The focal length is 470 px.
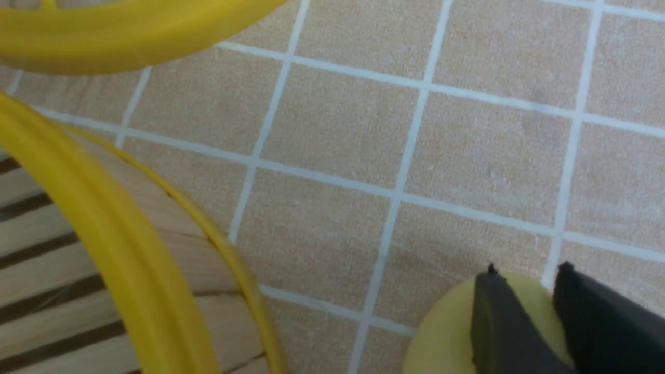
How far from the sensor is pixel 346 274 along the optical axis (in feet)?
0.467

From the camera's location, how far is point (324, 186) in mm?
148

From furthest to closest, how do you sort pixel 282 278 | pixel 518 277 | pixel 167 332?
pixel 282 278 → pixel 518 277 → pixel 167 332

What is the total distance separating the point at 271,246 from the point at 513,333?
0.080 meters

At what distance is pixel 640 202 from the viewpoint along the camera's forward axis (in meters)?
0.136

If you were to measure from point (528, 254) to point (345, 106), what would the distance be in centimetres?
7.2

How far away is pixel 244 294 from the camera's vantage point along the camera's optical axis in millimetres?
128

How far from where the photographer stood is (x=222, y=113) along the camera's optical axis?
0.516 ft

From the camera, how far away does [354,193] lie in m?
0.146

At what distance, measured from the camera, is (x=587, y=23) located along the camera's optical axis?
0.149m

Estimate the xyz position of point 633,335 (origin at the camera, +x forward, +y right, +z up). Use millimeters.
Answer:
(84, 52, -25)

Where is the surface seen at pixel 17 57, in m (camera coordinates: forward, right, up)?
(0.155, -0.107, 0.045)

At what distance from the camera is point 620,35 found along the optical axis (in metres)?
0.147

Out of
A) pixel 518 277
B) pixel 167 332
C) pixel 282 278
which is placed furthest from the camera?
pixel 282 278

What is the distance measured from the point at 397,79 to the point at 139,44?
3.28 inches

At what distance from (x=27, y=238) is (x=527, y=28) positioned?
0.526ft

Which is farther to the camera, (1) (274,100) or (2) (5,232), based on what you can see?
(1) (274,100)

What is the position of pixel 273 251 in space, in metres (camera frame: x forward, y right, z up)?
(0.145, -0.021, -0.017)

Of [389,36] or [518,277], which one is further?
[389,36]

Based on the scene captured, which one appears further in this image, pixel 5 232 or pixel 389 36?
pixel 389 36

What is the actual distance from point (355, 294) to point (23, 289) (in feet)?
0.296

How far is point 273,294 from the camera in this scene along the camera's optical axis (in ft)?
0.466
